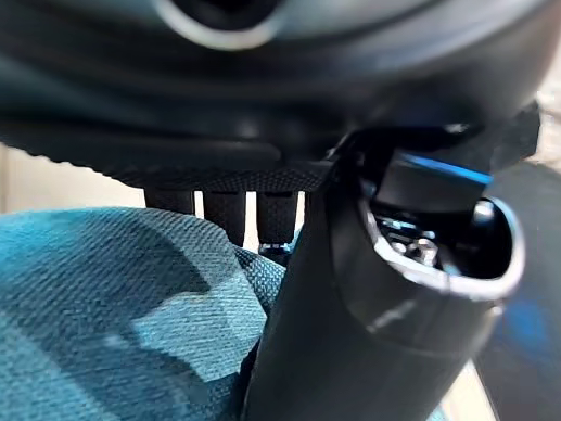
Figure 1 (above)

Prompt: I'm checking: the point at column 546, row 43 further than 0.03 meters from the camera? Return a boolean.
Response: True

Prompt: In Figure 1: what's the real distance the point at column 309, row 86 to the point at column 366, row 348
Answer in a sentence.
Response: It comes to 0.049 meters.

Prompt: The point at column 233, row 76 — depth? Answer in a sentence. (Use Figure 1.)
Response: I'd estimate 0.054 meters.

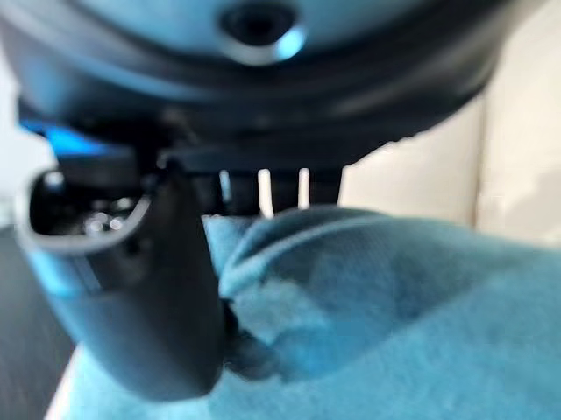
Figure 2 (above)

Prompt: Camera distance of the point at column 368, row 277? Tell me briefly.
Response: 0.093 meters.

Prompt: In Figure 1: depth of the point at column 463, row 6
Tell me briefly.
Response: Approximately 0.047 meters.

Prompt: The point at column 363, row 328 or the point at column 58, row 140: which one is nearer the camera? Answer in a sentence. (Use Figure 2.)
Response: The point at column 58, row 140 is nearer the lens.

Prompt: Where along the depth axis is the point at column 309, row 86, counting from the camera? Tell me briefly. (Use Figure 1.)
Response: 0.054 meters, roughly.

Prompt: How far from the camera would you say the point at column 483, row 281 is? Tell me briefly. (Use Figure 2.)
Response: Roughly 0.088 meters.

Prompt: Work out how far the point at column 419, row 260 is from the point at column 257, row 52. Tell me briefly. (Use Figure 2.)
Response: Best guess: 0.084 meters.

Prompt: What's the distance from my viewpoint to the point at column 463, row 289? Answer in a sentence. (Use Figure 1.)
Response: I'd estimate 0.055 meters.

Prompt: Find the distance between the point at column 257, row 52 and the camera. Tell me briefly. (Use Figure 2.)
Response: 0.045 meters from the camera.

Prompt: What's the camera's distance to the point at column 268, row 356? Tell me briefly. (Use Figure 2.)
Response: 0.083 meters, roughly.

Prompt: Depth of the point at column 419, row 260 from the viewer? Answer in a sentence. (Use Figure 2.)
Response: The point at column 419, row 260 sits about 0.094 meters away.

